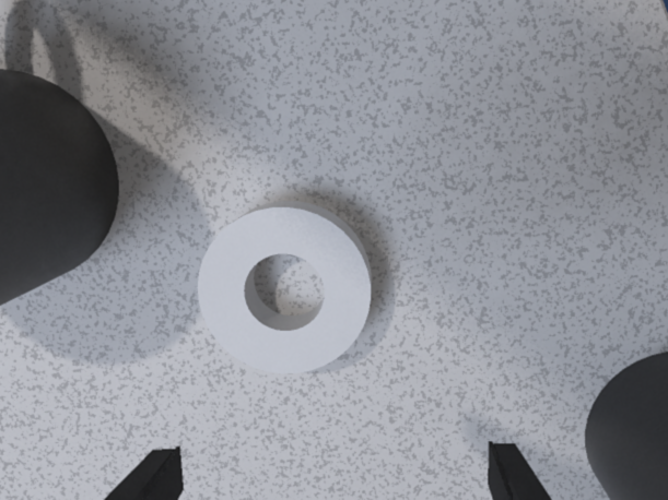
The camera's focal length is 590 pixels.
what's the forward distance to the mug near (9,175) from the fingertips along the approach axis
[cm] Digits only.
6.4

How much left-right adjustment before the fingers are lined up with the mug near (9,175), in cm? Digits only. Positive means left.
10.0

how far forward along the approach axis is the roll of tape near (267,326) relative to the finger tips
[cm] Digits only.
11.9

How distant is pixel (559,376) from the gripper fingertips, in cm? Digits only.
16.9

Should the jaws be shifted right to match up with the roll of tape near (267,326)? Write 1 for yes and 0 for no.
0

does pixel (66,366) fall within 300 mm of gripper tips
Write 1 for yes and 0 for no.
1

